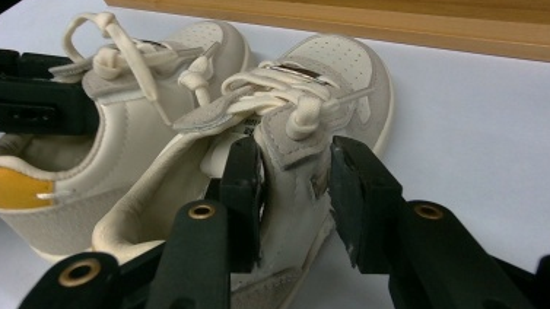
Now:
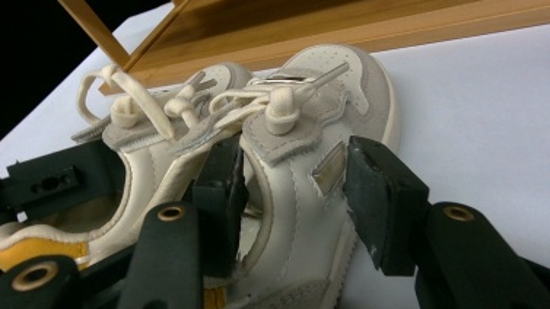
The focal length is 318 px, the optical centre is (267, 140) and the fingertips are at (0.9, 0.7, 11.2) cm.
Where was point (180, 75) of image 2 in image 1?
[192, 7]
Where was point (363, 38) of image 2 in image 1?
[385, 26]
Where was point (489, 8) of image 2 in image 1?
[510, 31]
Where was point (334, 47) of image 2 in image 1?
[349, 42]
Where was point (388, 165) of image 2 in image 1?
[366, 164]
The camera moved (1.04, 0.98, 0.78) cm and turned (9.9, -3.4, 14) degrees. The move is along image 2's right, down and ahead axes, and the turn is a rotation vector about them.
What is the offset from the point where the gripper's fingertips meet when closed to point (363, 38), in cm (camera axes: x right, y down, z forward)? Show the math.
In image 1: (385, 26)
Lens distortion: small
Without the rotation = (385, 26) rotated by (-9.9, 3.4, -14) degrees = (376, 57)
Disparity in y = 57 - 38 = 19 px
Pixels from centre = 57 - 140 = -83 px
Depth = (focal length * move down - pixels from centre * move ahead) / disparity = (318 * 0.98 - (-83) * 0.78) / 19 = (311.64 - (-64.74)) / 19 = 376.38 / 19 = 19.8 cm
Right of the camera = (x - centre x) * depth / focal length = (363 - 267) * 19.8 / 318 = 6.0 cm
Down from the camera = (y - centre y) * depth / focal length = (38 - 140) * 19.8 / 318 = -6.4 cm
From the fingertips = (right, down, depth) - fingertips = (6.0, -6.4, 19.8) - (0.9, 0.7, 11.2) = (5.1, -7.1, 8.6) cm
If I closed now, would that point be between the fingertips? no
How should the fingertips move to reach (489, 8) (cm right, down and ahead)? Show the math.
In image 1: (510, 31)
Lens distortion: small
Without the rotation = (510, 31) rotated by (-9.9, 3.4, -14) degrees = (498, 30)
Disparity in y = 30 - 8 = 22 px
Pixels from centre = 30 - 140 = -110 px
Depth = (focal length * move down - pixels from centre * move ahead) / disparity = (318 * 0.98 - (-110) * 0.78) / 22 = (311.64 - (-85.8)) / 22 = 397.44 / 22 = 18.1 cm
Right of the camera ≈ 12.7 cm
Down from the camera ≈ -7.7 cm
From the fingertips = (right, down, depth) - fingertips = (12.7, -7.7, 18.1) - (0.9, 0.7, 11.2) = (11.8, -8.4, 6.9) cm
If I closed now, would that point be between the fingertips? no
